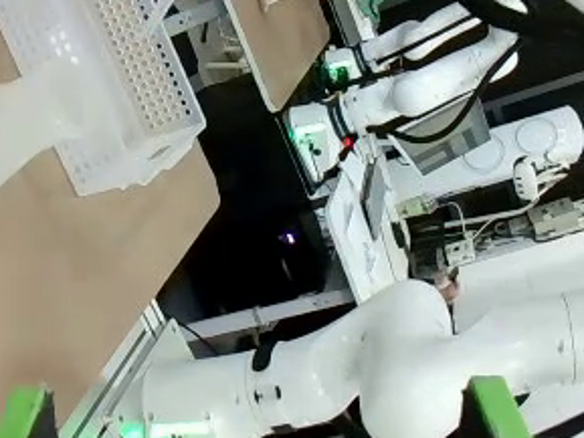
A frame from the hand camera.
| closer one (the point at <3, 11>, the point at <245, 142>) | the point at <3, 11> |
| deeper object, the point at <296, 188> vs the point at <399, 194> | the point at <399, 194> |
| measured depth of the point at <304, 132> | 2.0 meters |
